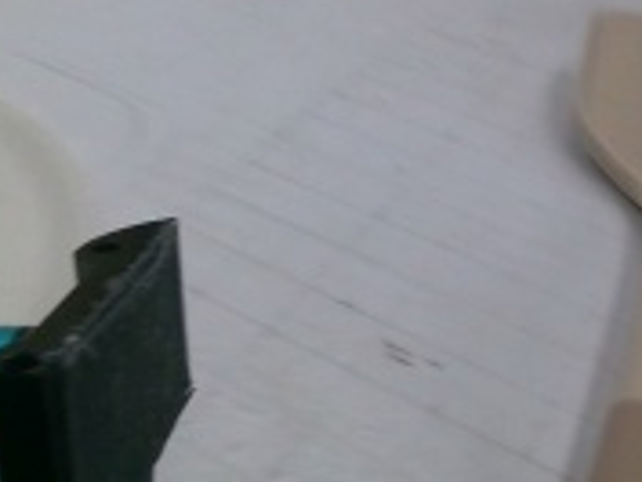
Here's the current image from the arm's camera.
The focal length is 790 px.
The spatula handle near (636, 454) is how far from pixel (277, 219)?
118 mm
From where this photo was taken, how far away is the spatula handle near (636, 454)?
181 mm
What distance separates pixel (346, 422) from pixel (393, 19)?
226 mm
Depth to pixel (346, 422), please.
183 mm
Need the camera-distance difference: pixel (244, 208) minus pixel (397, 469).
65 mm
Of pixel (70, 404) and pixel (393, 19), which one is farther from the camera?
pixel (393, 19)
